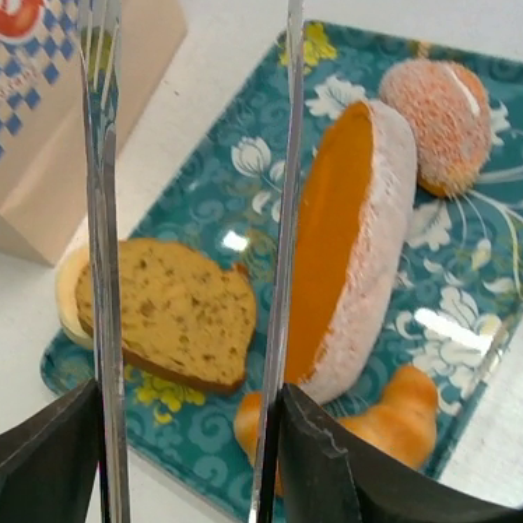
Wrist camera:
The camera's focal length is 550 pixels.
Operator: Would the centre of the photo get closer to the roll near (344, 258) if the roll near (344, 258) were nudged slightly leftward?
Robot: yes
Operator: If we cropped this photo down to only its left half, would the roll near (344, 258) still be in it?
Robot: no
